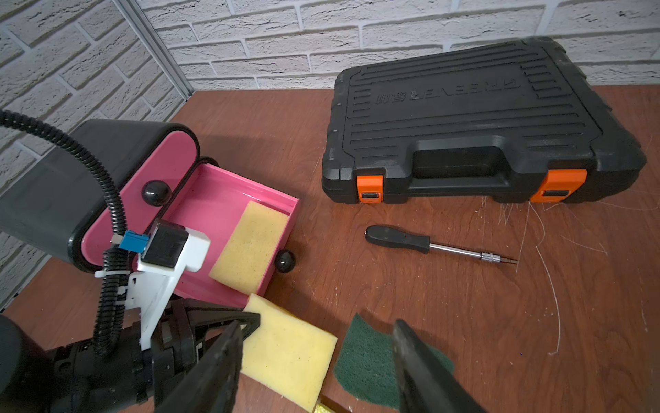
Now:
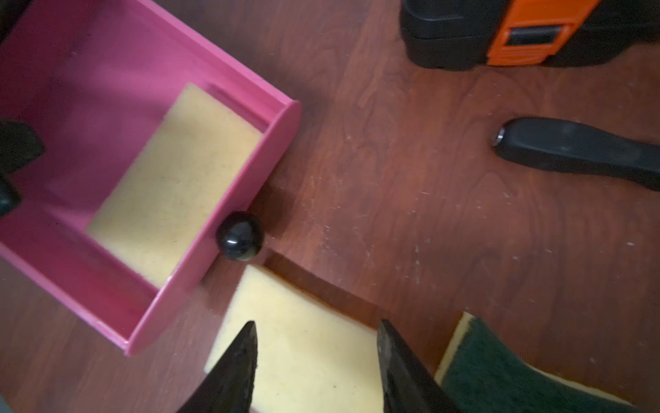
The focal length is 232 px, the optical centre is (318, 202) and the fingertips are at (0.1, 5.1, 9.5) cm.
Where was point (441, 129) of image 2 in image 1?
[346, 230]
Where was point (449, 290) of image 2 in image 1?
[350, 306]
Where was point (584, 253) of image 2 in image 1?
[402, 282]
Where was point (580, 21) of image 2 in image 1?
[381, 192]
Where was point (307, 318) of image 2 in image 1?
[283, 323]
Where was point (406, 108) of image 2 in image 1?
[331, 220]
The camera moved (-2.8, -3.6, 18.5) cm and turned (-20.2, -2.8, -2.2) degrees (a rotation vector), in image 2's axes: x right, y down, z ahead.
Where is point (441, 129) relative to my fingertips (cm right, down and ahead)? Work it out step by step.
In image 1: (346, 230)
Lens distortion: small
With the camera's turn undone = (346, 230) rotated by (20.2, 2.8, 2.2) degrees = (359, 148)
Disparity in x = 359 - 441 = -82 px
Pixels from centre = 359 - 318 = 41 px
Depth = (focal length * move right - pixels from centre * move ahead) / disparity = (232 * (-2.8) - 41 * 18.5) / (-82) = (-649.6 - 758.5) / (-82) = -1408.1 / (-82) = 17.2 cm
Right of the camera ~ 9.2 cm
Down from the camera ~ -5.0 cm
Offset = (right, down, depth) - fingertips = (9.2, -5.0, 17.2) - (0.1, 5.1, 9.5) = (9.1, -10.1, 7.7) cm
Would the fingertips close on that exact spot? no
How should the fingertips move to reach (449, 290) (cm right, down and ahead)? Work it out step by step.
In image 1: (350, 306)
Lens distortion: small
With the camera's turn undone = (350, 306) rotated by (20.2, 2.8, 2.2) degrees = (356, 220)
Disparity in x = 356 - 449 = -93 px
Pixels from centre = 356 - 318 = 38 px
Depth = (focal length * move right - pixels from centre * move ahead) / disparity = (232 * (-2.8) - 38 * 18.5) / (-93) = (-649.6 - 703) / (-93) = -1352.6 / (-93) = 14.5 cm
Right of the camera ~ 8.2 cm
Down from the camera ~ 5.2 cm
Offset = (right, down, depth) - fingertips = (8.2, 5.2, 14.5) - (0.1, 5.1, 9.5) = (8.1, 0.1, 5.0) cm
Would the fingertips close on that exact spot? no
